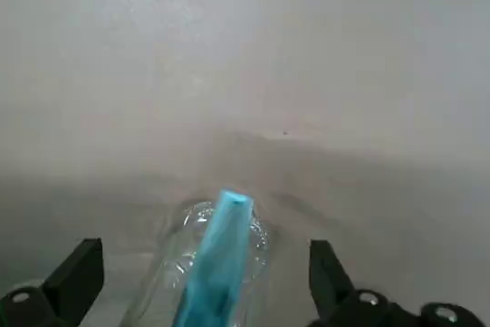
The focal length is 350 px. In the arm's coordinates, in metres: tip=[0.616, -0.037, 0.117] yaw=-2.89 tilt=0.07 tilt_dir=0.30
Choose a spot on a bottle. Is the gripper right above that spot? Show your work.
Bottle: at (212, 274)
Going straight down, the gripper lands at: (230, 179)
Error right in the image ≈ -0.007 m
Error up in the image ≈ -0.050 m
Image right, in the arm's axes = (cos(yaw), sin(yaw)) = (cos(-2.89), sin(-2.89)) = (-0.969, -0.249)
Image up, in the arm's axes = (-sin(yaw), cos(yaw)) = (0.249, -0.969)
Move = error right × image right + error up × image up = -0.007 × (-0.969, -0.249) + (-0.050) × (0.249, -0.969) = (-0.006, 0.050) m
Target = tip + move = (0.616, -0.037) + (-0.006, 0.050) = (0.610, 0.013) m
Distance to move = √((-0.006)² + 0.050²) = 0.050 m
Lined up (within 0.02 m)? 0.050 ≥ 0.02, so no
